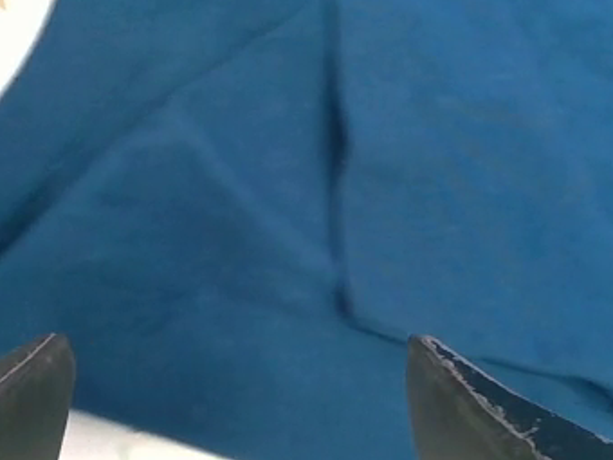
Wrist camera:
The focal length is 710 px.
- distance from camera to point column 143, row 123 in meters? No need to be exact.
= 0.21
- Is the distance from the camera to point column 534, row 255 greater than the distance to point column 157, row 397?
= yes
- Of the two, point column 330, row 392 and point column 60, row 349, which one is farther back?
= point column 330, row 392
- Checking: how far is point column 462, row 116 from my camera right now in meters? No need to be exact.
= 0.25
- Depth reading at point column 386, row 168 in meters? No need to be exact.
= 0.23
